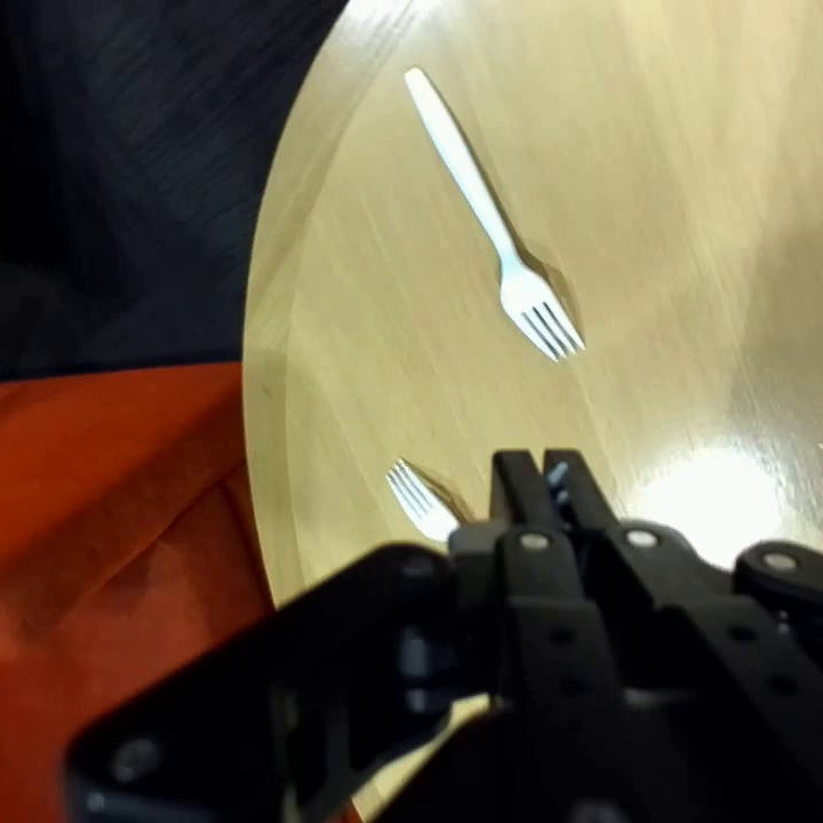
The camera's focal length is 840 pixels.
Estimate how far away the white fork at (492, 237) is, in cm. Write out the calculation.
Actual span ≈ 14.4 cm
Opposite edges: (415, 104), (562, 358)
Span in the image = √((562 − 415)² + (358 − 104)²) = 293 px
Depth = focal length × actual span ÷ span in the image = 840 × 14.4 ÷ 293 = 41.3 cm
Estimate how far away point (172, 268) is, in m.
1.22
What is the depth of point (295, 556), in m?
0.58
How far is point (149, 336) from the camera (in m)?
1.29
